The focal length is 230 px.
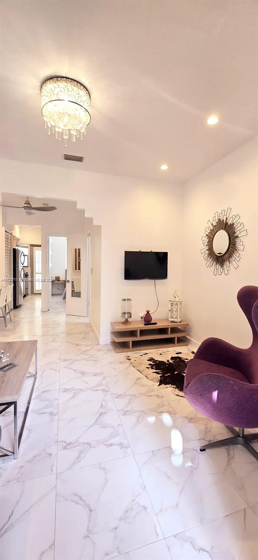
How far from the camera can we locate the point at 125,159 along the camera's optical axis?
318 centimetres

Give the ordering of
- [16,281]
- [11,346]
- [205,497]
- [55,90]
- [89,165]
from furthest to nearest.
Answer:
[16,281]
[89,165]
[11,346]
[55,90]
[205,497]

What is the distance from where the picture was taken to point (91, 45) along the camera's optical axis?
1.56 metres

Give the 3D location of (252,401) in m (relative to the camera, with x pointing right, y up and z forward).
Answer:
(0.73, -0.72, 1.39)

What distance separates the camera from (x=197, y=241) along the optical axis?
3.78 m

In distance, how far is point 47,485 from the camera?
4.56 ft

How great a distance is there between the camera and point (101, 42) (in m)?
1.53

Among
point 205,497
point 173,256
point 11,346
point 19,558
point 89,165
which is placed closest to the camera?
point 19,558

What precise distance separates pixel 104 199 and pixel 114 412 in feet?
9.76

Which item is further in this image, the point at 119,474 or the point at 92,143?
the point at 92,143

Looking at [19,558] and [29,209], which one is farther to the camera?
[29,209]

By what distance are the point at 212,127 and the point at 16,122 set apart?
2.01 meters

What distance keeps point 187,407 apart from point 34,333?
10.4 feet

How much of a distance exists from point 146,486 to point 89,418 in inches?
29.4

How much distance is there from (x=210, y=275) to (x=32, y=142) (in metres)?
2.89

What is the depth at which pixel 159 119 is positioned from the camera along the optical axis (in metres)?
2.31

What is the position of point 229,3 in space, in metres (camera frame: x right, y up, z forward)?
(0.56, 1.54, 1.31)

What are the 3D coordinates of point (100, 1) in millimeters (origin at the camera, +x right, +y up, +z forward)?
(-157, 1549, 1305)

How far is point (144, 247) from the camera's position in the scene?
158 inches

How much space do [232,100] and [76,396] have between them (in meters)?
3.10

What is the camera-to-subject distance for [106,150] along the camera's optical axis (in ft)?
9.59

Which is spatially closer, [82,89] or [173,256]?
[82,89]

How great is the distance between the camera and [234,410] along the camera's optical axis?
1.41 metres
